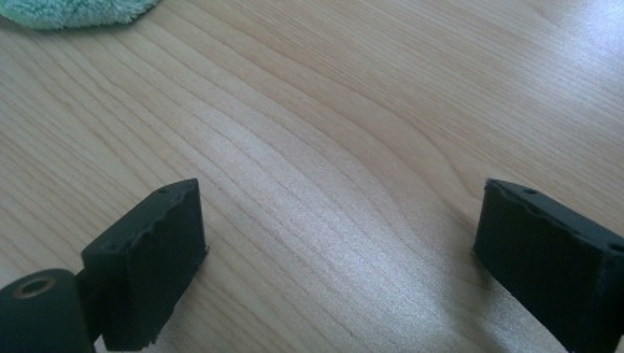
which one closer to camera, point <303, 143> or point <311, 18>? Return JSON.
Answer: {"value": "point <303, 143>"}
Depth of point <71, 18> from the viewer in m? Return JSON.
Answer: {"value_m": 0.143}
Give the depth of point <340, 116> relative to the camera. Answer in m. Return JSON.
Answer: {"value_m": 0.125}
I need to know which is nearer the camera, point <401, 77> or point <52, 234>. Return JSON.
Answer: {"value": "point <52, 234>"}
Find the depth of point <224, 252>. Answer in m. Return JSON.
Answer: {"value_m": 0.101}
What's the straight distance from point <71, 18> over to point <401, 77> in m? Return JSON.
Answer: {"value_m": 0.149}
